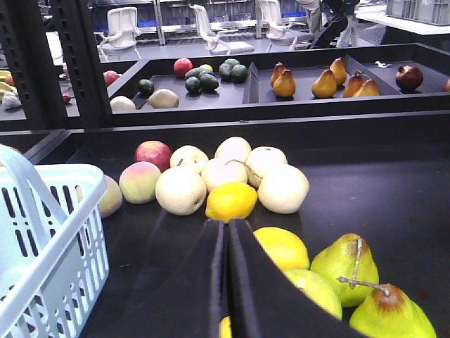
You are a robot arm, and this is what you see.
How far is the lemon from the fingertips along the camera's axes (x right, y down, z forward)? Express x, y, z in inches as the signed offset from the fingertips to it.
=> (0.6, 1.4, 16.6)
